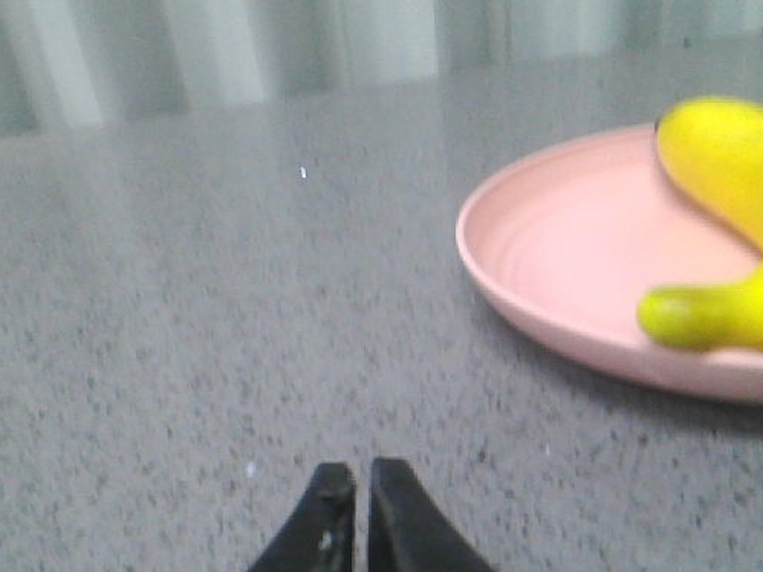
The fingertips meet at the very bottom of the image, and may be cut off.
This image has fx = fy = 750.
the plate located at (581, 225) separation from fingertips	25.2 centimetres
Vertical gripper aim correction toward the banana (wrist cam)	up
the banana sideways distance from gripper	right 14.6 centimetres
